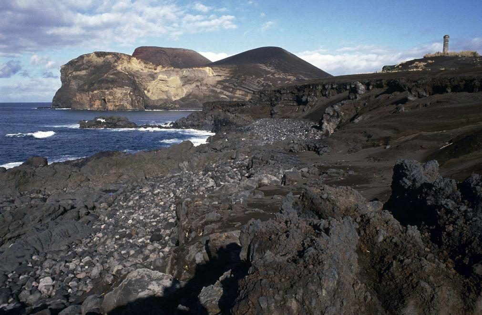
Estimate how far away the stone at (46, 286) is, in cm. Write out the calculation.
Endpoints: (47, 276), (47, 294)
Actual size ≈ 33.8 cm
Size in pixels = 294 - 276 = 18 px
Focal length ≈ 340 px
Depth = focal length × actual size / size in pixels = 340 × 33.8 / 18 = 638.4 cm
